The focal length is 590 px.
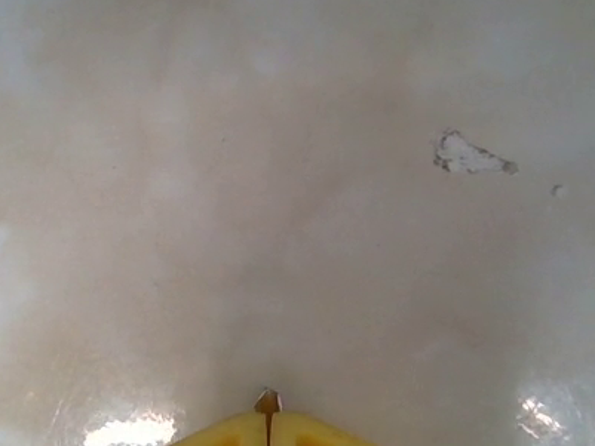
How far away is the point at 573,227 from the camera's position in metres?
0.087

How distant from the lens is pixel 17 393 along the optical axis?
0.098m

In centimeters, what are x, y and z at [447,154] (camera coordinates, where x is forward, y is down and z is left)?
(8.7, -1.0, -2.2)

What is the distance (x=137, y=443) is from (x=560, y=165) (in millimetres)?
80

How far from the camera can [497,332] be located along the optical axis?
9.0 cm

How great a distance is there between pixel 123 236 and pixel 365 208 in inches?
1.52

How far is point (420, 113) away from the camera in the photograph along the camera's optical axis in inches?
3.42

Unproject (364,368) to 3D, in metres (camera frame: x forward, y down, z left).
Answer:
(0.092, 0.023, -0.010)

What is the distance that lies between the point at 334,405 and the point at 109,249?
44 mm

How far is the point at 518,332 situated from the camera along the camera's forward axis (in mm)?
89

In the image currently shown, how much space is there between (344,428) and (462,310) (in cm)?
2.7

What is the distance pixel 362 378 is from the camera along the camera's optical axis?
92 mm

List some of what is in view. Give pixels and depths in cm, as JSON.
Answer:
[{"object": "key", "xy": [267, 400], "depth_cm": 9.4}]

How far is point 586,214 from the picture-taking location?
87 mm

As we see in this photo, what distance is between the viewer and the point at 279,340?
9.3cm
